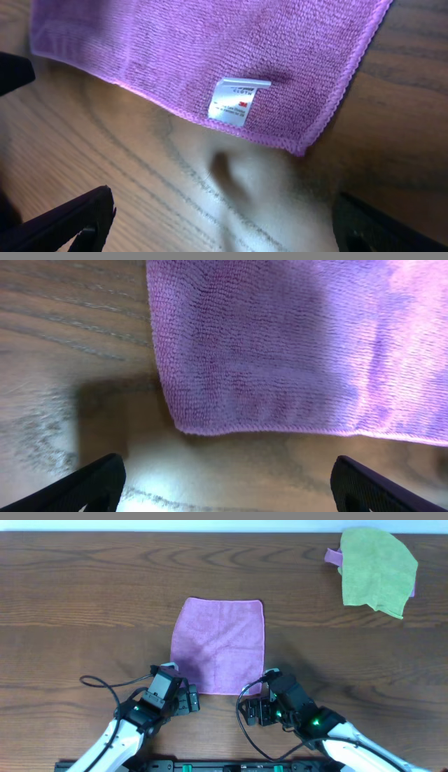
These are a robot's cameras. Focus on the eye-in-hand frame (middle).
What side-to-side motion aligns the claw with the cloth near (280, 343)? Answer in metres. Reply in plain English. The arm's lateral step to align the jaws with the cloth near (280, 343) is 0.028 m right.
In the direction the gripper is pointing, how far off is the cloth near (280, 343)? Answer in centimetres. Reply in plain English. Along the tool axis, the cloth near (280, 343) sits beyond the tool tip by 4.1 cm.
